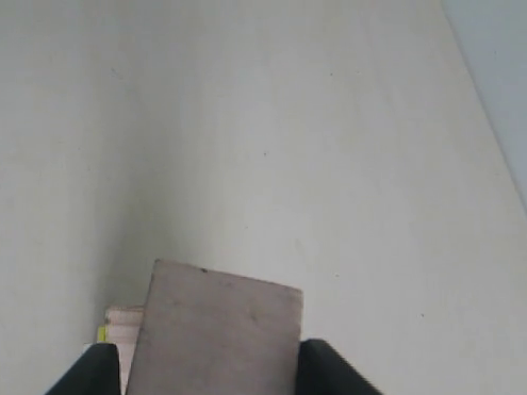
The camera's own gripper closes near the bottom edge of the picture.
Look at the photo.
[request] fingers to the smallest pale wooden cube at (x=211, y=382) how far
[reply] about 9 millimeters
